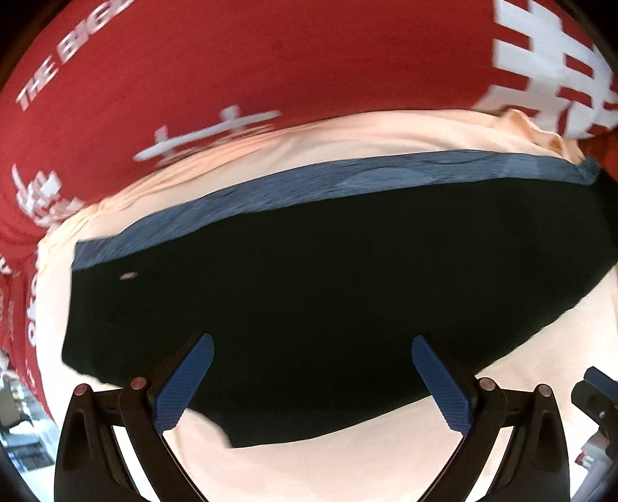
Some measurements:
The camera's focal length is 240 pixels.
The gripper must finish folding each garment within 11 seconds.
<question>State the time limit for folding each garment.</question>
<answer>The time limit is 11 seconds per garment.</answer>
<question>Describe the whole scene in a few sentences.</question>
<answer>A black fabric item with a grey-blue band along its upper edge lies on a cream cloth. Behind it is a red surface with white lettering and markings. Dark gripper fingers with blue pads reach in from the bottom of the view.</answer>
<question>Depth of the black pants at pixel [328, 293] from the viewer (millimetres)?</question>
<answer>173</answer>
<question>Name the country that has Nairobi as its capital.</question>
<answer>Nairobi is the capital of Kenya.</answer>
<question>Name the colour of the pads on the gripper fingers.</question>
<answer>The pads on the gripper fingers are blue.</answer>
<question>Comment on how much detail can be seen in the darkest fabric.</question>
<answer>The darkest fabric looks almost uniformly black, with very little surface detail visible.</answer>
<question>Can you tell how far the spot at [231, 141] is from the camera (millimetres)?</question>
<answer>220</answer>
